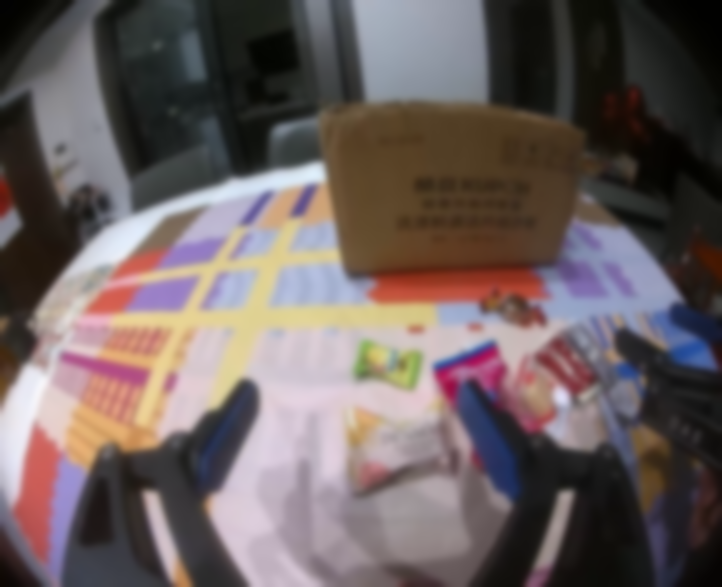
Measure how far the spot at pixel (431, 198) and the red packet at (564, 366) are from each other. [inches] 6.6 inches
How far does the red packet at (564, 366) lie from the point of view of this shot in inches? 6.3 inches
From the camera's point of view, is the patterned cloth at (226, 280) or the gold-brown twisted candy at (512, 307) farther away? the patterned cloth
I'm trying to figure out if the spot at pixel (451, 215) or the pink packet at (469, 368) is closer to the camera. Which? the pink packet at (469, 368)
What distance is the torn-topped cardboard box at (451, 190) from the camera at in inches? 7.8 inches
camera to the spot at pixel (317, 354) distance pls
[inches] 8.5 inches
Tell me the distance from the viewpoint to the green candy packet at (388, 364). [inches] 7.4 inches
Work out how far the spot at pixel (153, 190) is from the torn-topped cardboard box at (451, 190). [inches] 36.8 inches
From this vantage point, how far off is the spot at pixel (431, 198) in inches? 8.1 inches
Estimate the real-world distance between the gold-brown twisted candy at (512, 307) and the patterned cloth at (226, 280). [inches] 11.8 inches
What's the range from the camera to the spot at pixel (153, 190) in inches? 26.5 inches
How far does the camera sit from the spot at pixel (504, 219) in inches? 8.4 inches
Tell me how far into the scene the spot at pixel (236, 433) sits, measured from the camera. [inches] 3.3 inches
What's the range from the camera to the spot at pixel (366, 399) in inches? 7.2 inches
